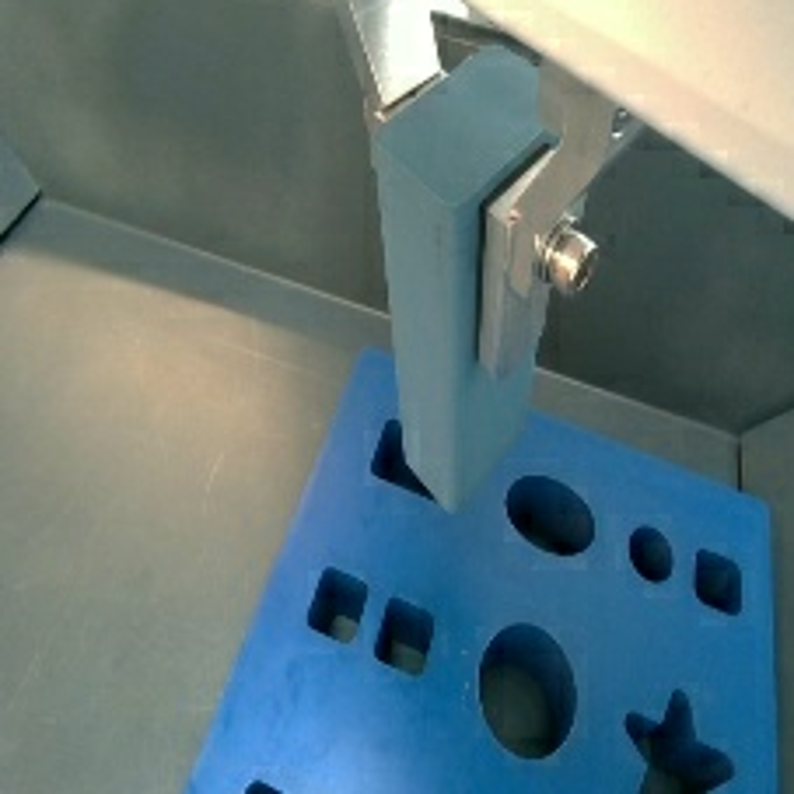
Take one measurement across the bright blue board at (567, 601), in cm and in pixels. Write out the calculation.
True size: about 24.1 cm
Edges: (264, 601), (771, 601)
Apparent size = 771 - 264 = 507 px
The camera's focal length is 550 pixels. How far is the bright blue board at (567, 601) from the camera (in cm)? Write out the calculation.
Depth = focal length * true size / apparent size = 550 * 24.1 / 507 = 26.1 cm
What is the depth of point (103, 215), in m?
0.421
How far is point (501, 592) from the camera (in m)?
0.256
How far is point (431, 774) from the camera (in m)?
0.221
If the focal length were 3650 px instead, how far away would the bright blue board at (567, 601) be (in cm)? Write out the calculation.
Depth = focal length * true size / apparent size = 3650 * 24.1 / 507 = 173.5 cm
